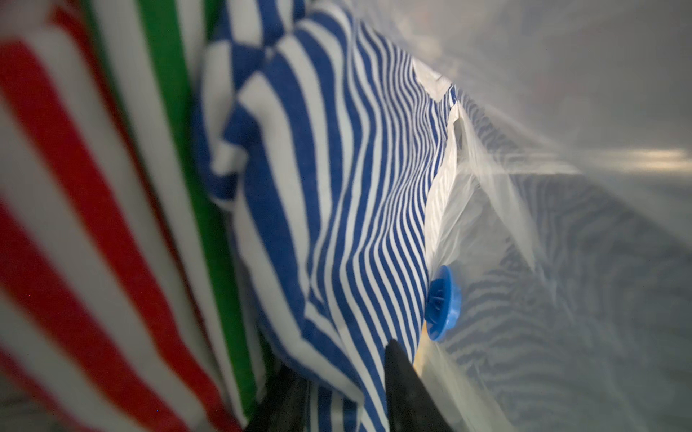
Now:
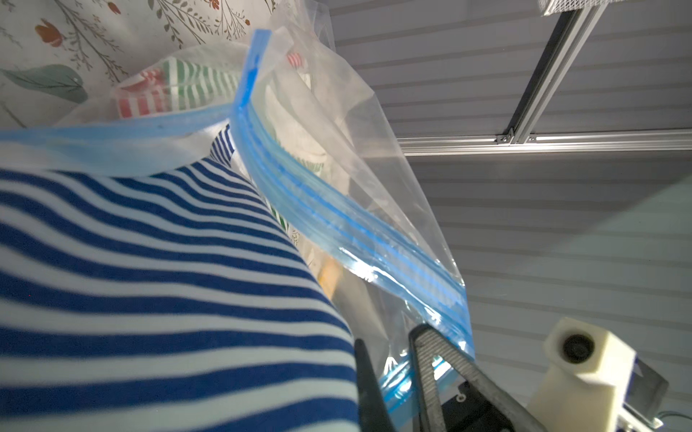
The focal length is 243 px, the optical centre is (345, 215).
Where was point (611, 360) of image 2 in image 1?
moved
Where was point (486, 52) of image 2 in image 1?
out of view
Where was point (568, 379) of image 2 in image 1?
moved
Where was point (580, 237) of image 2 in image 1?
out of view
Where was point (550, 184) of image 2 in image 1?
out of view
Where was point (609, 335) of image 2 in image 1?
moved
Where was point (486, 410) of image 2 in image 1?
moved
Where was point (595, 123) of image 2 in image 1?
out of view
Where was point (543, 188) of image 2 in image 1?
out of view
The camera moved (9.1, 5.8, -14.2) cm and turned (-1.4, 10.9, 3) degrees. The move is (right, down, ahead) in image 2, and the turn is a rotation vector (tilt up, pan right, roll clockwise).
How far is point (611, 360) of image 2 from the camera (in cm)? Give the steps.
In image 1: it moved, so can't triangulate
Depth: about 13.4 cm
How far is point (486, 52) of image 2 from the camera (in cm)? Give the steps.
In image 1: out of view, so can't triangulate
Depth: about 48.2 cm
